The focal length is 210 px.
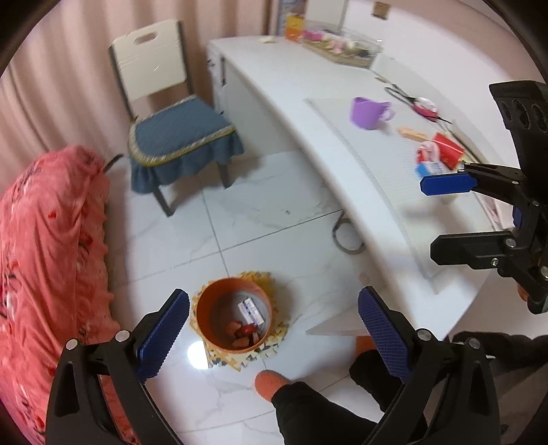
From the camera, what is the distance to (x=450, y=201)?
292 mm

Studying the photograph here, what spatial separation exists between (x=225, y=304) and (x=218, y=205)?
0.531m

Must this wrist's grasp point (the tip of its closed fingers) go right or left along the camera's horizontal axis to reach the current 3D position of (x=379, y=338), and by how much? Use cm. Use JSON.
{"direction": "right", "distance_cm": 5.1}

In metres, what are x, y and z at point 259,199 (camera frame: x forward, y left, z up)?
(1.112, 0.068, 0.190)

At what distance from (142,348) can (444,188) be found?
0.235 m

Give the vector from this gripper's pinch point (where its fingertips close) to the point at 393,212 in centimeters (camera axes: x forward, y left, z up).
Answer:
(13.4, -17.3, 6.7)

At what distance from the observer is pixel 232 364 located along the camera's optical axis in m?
0.691

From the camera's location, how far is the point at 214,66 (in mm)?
707

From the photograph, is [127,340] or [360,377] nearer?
[127,340]

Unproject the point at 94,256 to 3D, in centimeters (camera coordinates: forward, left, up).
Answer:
(69.5, 79.7, -9.5)

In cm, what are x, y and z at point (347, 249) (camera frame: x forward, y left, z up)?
(101.9, -38.0, -7.0)

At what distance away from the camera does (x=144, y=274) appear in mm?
876

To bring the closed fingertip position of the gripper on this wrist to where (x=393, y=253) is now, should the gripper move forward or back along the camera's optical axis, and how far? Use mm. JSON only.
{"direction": "forward", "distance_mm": 106}

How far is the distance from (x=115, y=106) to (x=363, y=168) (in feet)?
4.574

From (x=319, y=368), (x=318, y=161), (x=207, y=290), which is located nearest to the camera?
(x=318, y=161)

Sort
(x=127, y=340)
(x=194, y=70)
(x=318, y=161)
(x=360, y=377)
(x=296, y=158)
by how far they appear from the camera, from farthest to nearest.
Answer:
1. (x=296, y=158)
2. (x=194, y=70)
3. (x=360, y=377)
4. (x=318, y=161)
5. (x=127, y=340)

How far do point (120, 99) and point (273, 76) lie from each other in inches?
42.15

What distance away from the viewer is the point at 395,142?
0.345m

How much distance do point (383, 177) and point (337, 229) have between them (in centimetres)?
79.0

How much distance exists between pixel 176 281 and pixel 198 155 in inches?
22.33

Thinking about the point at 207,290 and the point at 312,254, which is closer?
the point at 207,290

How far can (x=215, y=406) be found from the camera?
651 mm

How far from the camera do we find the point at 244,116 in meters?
0.935

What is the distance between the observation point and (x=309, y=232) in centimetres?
104.5

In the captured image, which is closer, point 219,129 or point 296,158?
point 219,129

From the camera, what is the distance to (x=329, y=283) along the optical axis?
93.5cm

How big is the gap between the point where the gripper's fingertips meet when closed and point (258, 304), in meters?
0.684
